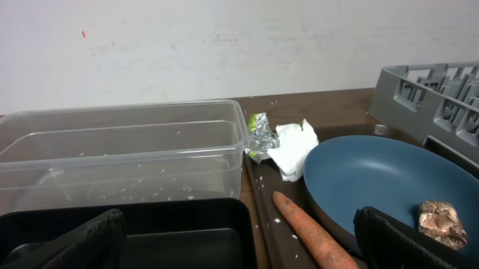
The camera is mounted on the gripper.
Input: If the photo were rotated 360 degrees, which side would the carrot end up on, right or left?
(1) right (2) left
Output: (1) right
Input: If this photo were flipped vertically, would the carrot appear on the right or left side of the gripper?
(1) right (2) left
Output: (1) right
